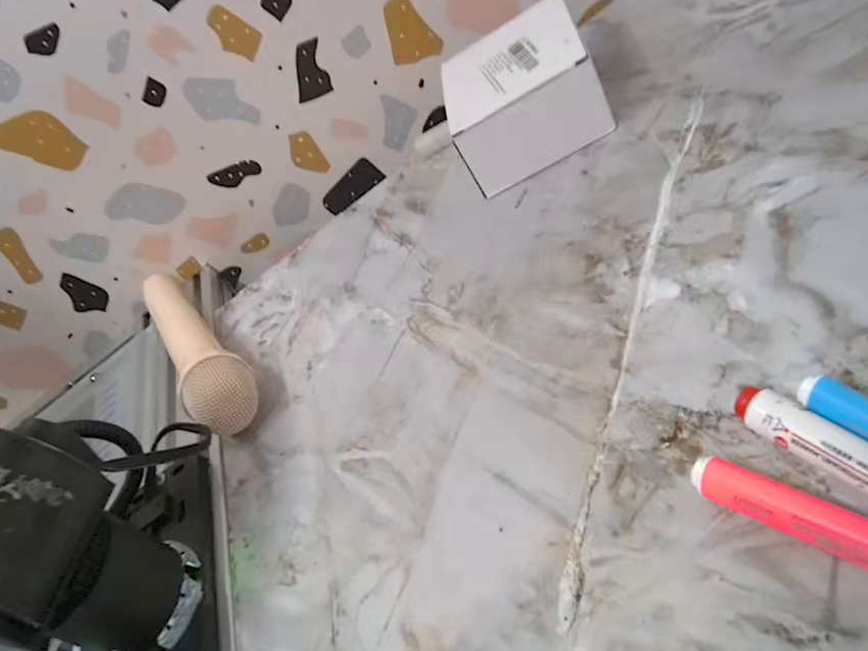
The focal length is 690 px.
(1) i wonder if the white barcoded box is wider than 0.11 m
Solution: No
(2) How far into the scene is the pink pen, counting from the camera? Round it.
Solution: 0.23 m
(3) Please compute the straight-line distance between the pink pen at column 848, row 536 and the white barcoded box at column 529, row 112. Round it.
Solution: 0.28 m
